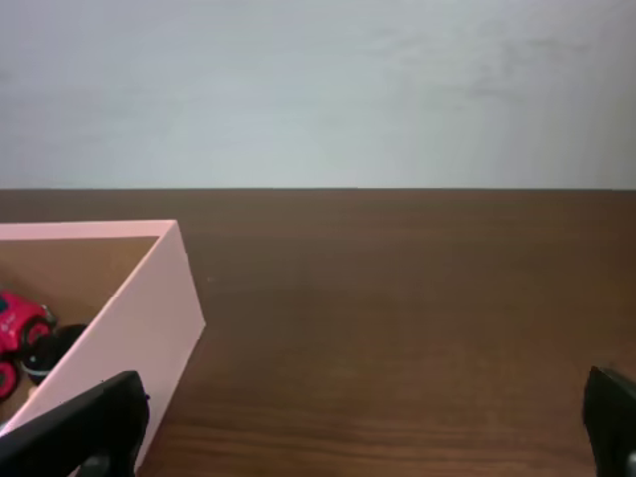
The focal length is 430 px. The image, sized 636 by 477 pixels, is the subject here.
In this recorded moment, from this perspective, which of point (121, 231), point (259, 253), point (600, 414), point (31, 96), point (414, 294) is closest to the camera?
point (600, 414)

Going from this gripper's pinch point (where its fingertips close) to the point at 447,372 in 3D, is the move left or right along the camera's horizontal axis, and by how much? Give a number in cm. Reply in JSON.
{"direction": "right", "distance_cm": 8.7}

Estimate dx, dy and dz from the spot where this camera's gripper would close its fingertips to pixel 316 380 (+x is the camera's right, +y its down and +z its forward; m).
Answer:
(-0.009, 0.069, 0.219)

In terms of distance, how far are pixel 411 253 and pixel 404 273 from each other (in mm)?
40

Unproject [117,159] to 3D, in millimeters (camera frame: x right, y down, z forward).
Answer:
(-297, -118, 665)

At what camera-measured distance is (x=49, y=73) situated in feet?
2.02

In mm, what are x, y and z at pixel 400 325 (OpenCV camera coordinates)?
(70, 73, 357)

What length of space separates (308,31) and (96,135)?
0.35m

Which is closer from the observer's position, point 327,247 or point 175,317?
point 175,317

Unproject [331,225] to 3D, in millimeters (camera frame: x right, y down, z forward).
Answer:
(18, -15, 524)

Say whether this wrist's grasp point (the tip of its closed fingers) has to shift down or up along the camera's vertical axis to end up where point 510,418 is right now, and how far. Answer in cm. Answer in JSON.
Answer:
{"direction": "down", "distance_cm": 8.3}

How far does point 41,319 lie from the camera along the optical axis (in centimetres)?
35.5

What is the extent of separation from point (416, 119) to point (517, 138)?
138 millimetres

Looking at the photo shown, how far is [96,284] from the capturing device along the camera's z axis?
37.0cm

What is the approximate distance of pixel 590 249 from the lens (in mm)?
435

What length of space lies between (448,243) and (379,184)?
18.5 centimetres

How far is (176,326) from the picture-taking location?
0.33 m

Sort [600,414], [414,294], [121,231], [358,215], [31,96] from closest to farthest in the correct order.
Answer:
[600,414] → [121,231] → [414,294] → [358,215] → [31,96]

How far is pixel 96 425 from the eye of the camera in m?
0.08

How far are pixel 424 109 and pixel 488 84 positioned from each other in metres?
0.09

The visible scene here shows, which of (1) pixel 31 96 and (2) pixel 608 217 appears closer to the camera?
(2) pixel 608 217

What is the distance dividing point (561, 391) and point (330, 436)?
0.531ft

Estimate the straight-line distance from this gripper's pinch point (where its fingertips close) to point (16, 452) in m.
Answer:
0.06

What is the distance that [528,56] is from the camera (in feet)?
1.65

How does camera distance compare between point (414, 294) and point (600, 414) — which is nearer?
point (600, 414)

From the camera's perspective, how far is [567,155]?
0.55 m

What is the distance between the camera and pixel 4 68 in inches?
24.48
